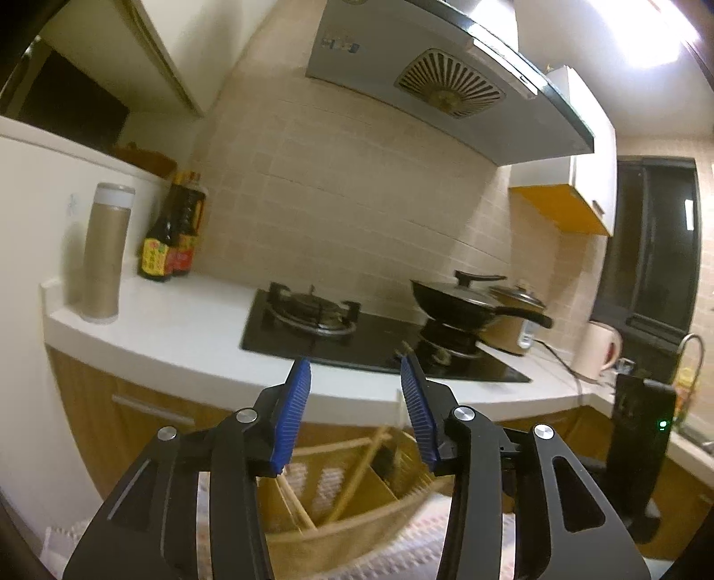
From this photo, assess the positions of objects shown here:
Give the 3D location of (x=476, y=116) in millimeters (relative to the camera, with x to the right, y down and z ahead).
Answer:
(421, -621, 745)

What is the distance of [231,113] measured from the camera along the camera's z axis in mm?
707

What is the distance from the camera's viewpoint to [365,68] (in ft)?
2.16

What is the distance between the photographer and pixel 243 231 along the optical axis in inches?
32.29

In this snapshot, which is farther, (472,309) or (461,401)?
(472,309)

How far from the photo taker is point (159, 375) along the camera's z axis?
28.4cm

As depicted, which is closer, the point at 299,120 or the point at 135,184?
the point at 135,184

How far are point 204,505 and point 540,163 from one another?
143.8 cm

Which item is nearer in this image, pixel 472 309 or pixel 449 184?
pixel 472 309

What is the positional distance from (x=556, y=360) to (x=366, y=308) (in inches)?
37.23

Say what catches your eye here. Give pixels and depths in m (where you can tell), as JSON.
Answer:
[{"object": "basket", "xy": [338, 526], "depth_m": 0.134}, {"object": "ceiling lamp", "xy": [656, 31]}, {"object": "range hood", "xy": [446, 80], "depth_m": 0.603}]

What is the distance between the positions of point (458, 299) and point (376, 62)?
74.5cm

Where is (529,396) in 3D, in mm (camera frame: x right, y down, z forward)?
(414, 244, 529)

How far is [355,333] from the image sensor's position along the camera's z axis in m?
0.66

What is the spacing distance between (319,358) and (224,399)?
0.19 meters

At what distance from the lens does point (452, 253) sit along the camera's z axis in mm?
1058

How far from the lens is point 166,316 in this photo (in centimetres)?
40.9

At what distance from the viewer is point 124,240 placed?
298mm
